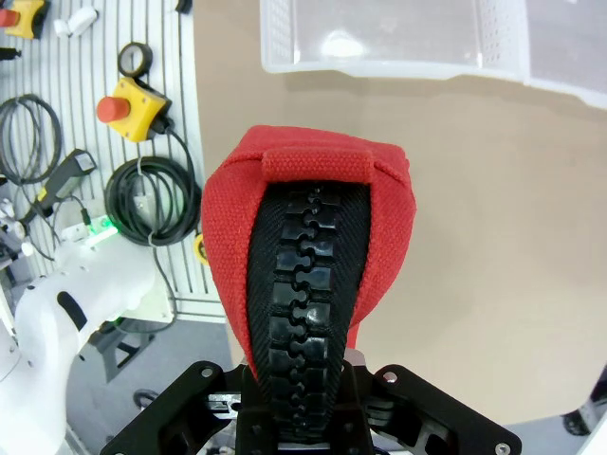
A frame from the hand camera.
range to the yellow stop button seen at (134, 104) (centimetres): 42.5
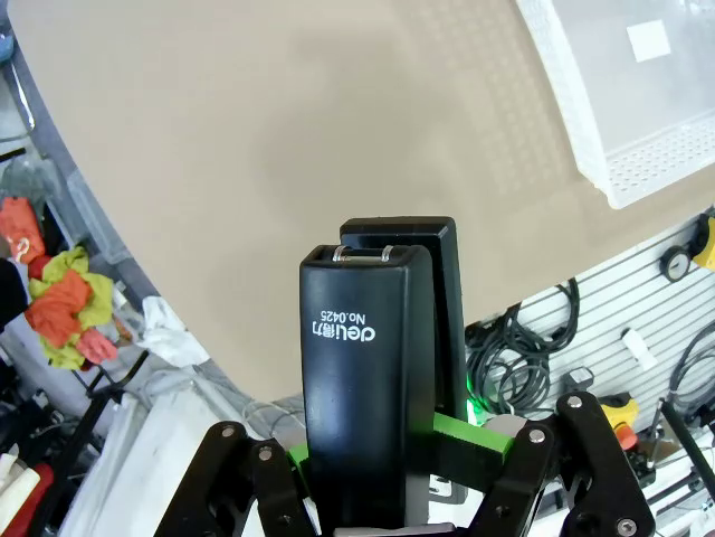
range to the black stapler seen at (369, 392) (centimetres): 8.9
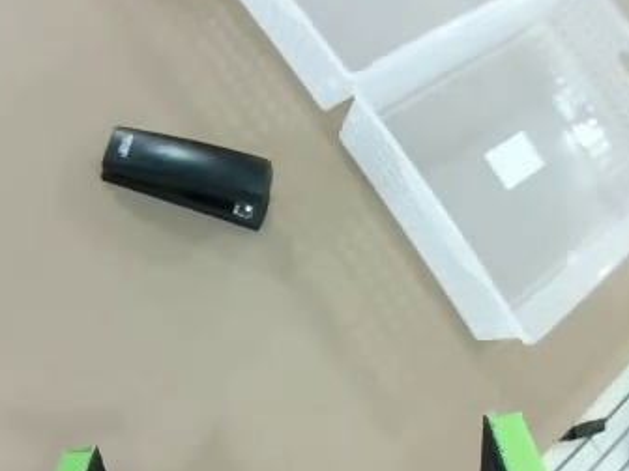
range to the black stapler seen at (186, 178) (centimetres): 43.7
